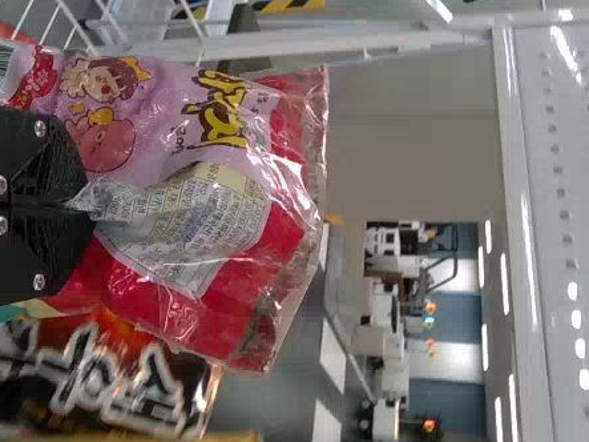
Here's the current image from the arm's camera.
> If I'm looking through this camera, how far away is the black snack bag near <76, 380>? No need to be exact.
27 cm or so.
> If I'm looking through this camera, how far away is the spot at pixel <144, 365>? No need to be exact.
29 cm or so.
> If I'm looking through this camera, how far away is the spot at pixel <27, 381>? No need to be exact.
27 cm or so.
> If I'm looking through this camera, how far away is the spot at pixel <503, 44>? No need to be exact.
39 cm or so.
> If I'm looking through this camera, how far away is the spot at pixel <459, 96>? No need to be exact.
181 cm or so.
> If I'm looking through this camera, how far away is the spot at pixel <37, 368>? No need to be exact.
27 cm or so.
